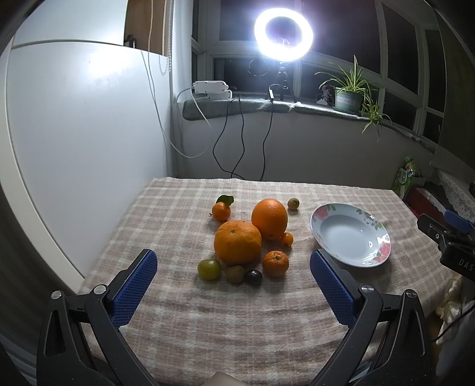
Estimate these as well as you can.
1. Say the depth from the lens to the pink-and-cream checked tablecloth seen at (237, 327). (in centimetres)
18.9 cm
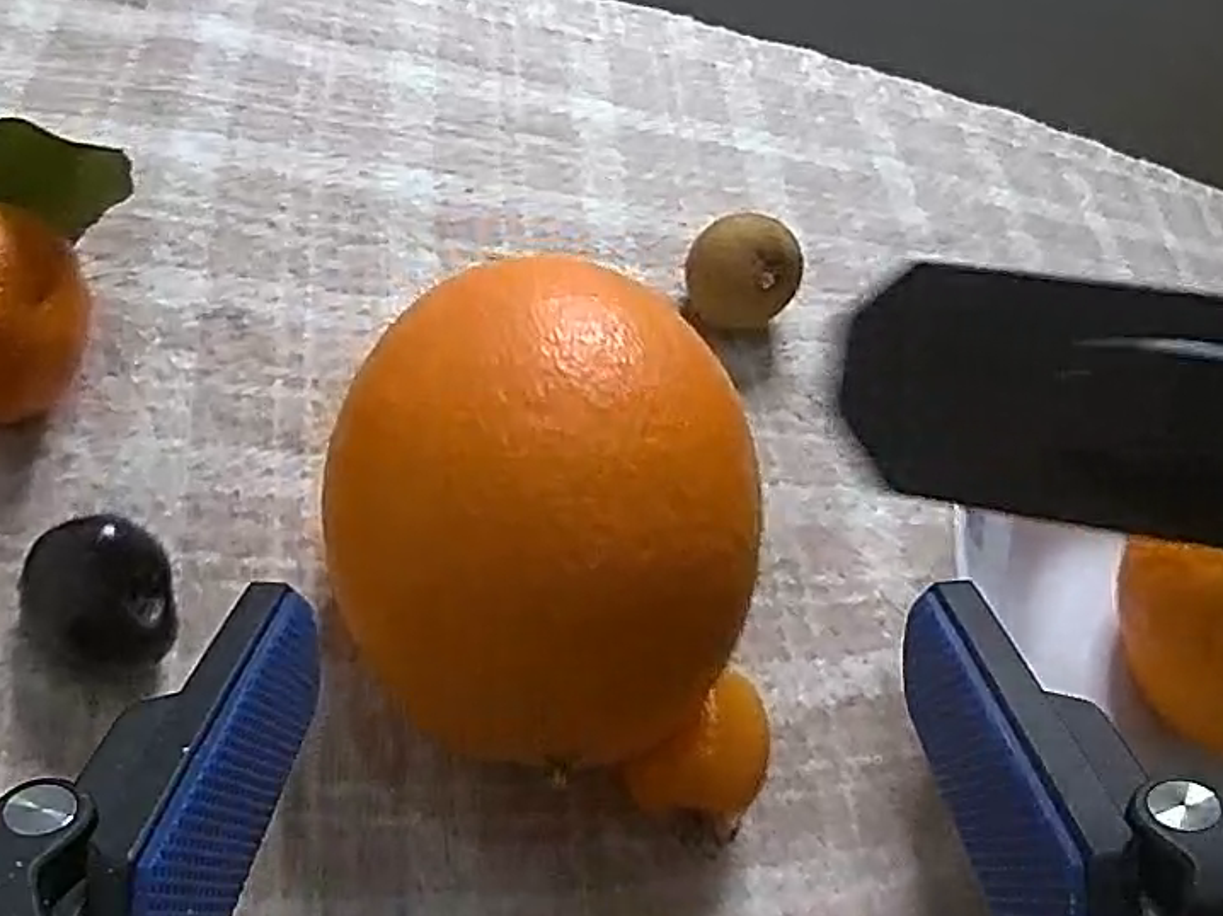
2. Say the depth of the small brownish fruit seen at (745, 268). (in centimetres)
22.8 cm
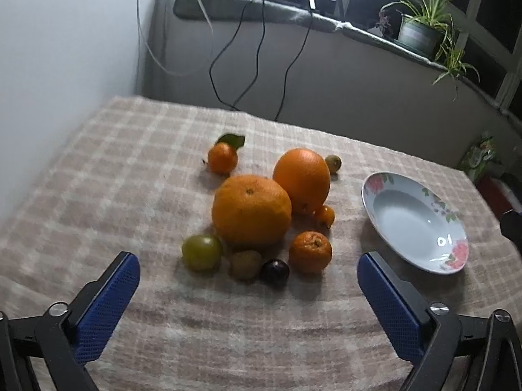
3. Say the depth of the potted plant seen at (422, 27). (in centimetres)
57.9 cm
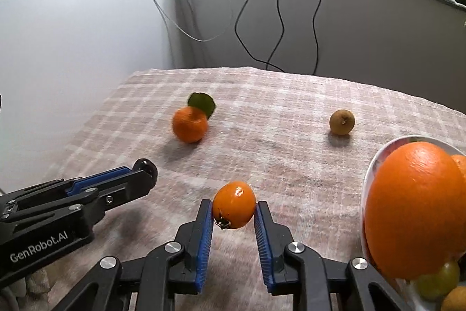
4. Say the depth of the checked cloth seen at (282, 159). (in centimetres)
19.1 cm
